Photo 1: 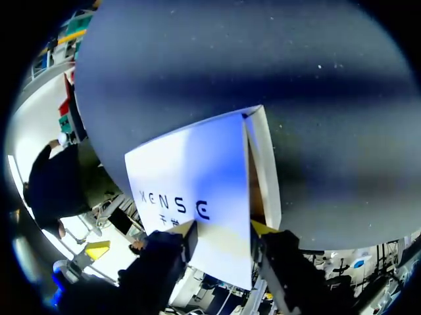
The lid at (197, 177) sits 96mm from the camera.
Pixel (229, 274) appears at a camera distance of 107mm.
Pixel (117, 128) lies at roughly 218mm from the camera.
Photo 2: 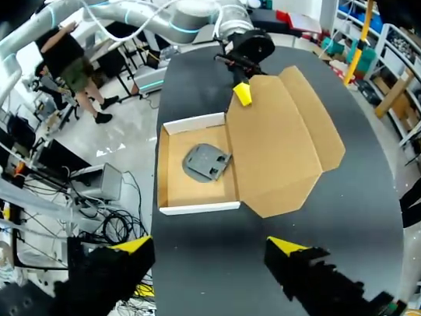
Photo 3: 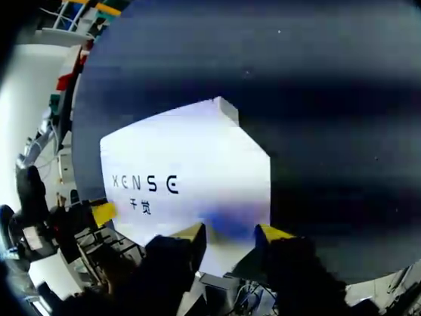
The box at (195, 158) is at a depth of 118mm.
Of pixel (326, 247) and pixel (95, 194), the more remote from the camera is pixel (95, 194).
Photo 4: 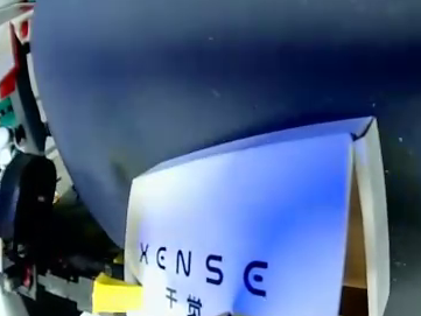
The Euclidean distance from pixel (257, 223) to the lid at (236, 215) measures 13mm.
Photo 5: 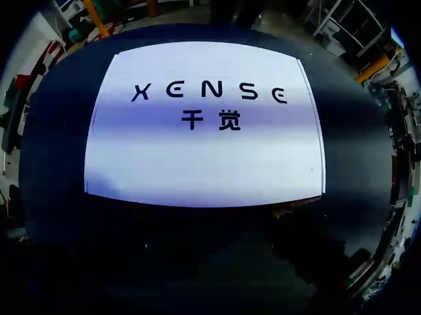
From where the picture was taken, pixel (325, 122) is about 140mm away.
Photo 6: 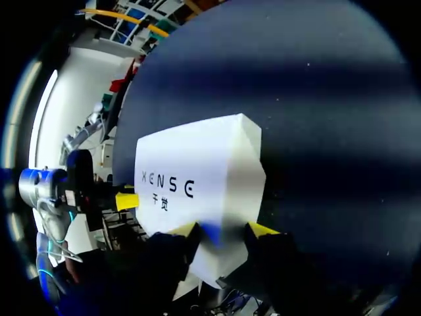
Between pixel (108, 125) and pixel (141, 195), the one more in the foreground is pixel (141, 195).
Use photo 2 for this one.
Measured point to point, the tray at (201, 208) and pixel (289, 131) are 192mm apart.
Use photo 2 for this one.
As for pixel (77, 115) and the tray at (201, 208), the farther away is pixel (77, 115).
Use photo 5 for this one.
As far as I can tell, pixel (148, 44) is 140mm from the camera.
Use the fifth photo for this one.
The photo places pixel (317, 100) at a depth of 144mm.
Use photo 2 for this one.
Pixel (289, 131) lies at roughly 214mm from the camera.
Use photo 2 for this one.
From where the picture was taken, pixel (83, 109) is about 2002mm away.
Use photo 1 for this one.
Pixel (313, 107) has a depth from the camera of 78mm.
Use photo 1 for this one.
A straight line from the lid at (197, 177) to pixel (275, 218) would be 85mm long.
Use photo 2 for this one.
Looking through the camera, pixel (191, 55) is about 609mm away.
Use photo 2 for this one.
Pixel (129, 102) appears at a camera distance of 1765mm.
